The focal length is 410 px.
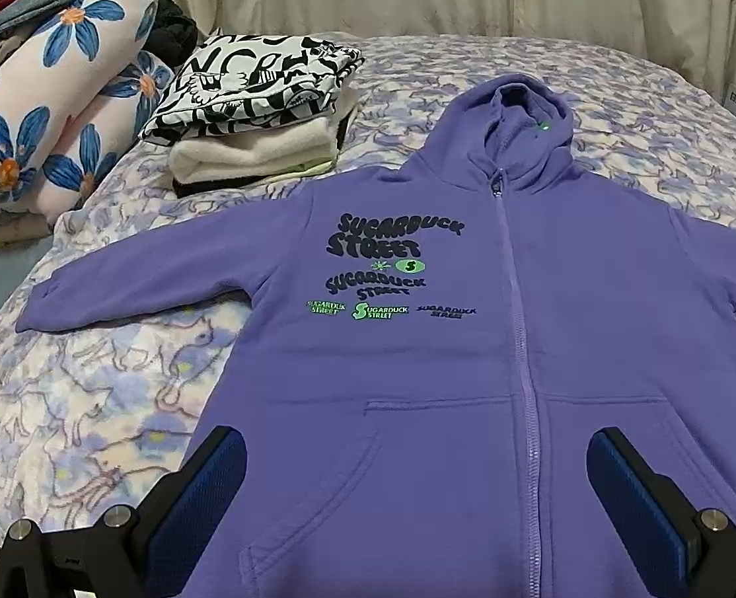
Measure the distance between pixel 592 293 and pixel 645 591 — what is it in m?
0.26

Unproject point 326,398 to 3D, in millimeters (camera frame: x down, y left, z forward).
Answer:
(72, 31, 290)

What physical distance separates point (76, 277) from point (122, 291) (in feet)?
0.38

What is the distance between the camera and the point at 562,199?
0.44m

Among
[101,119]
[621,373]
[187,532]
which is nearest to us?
[187,532]

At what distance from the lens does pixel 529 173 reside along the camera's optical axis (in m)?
0.47

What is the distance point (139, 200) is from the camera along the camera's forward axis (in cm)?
56.5

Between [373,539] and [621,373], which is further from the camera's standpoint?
[621,373]

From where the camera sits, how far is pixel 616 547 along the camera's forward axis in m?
0.17

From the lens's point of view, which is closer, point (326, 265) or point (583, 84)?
point (326, 265)

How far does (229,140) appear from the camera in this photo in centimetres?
54.0

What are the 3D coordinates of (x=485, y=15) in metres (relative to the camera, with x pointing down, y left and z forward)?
(-0.986, -0.374, 1.111)

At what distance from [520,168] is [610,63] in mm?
789

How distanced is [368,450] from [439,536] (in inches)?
2.90

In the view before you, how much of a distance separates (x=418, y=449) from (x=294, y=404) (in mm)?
97

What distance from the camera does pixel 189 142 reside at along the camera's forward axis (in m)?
0.52

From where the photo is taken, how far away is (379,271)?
0.38 metres

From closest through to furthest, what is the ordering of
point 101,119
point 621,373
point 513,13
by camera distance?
point 621,373 → point 101,119 → point 513,13

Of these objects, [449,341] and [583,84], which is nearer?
[449,341]

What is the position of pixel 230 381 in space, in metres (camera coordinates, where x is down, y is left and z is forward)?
(0.065, 0.112, 0.311)

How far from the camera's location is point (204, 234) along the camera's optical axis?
45.3cm

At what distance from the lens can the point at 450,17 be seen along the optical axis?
3.756ft

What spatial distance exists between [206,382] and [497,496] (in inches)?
9.73
